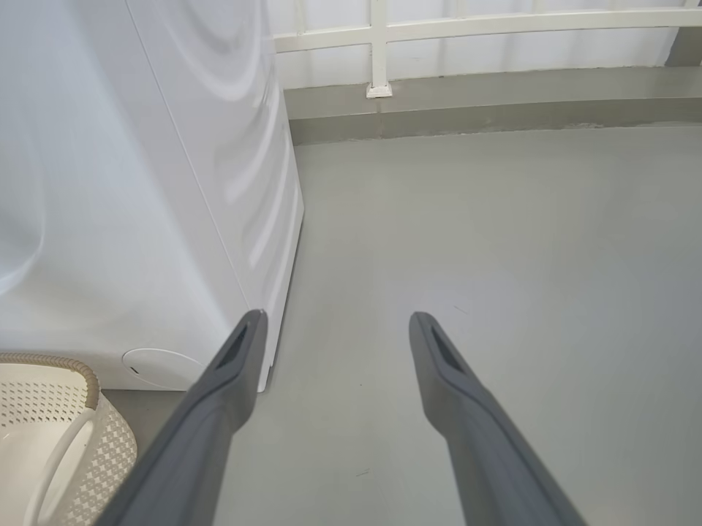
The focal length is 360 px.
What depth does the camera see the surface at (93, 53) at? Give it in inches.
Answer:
About 7.0 in from the camera.
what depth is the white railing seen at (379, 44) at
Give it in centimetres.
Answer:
Around 85.9 cm.
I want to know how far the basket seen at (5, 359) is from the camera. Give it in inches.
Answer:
It's 14.4 in away.
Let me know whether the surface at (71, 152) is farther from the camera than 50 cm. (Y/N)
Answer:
N
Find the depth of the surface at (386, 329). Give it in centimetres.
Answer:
It's 51.8 cm away.
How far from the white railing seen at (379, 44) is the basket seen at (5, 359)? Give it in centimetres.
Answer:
I'd say 93.0 cm.
